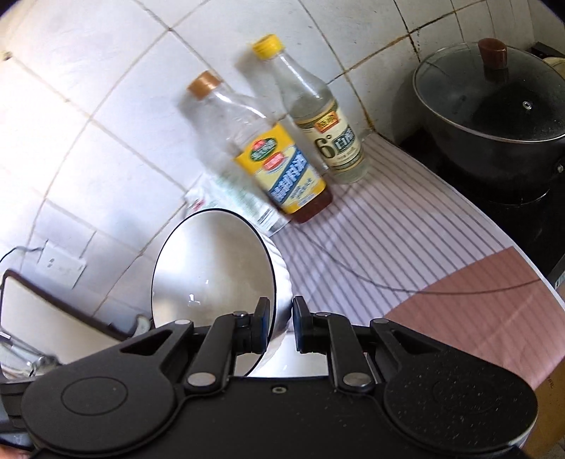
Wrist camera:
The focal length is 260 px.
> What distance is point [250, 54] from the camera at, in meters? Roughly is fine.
0.27 meters.
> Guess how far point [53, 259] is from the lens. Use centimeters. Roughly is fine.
34 centimeters.
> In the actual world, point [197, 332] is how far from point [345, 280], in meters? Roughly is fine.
0.26 meters.
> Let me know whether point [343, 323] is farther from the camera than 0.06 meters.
Yep.
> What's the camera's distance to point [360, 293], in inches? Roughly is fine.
12 inches.
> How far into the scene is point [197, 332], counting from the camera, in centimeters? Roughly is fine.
9 centimeters.
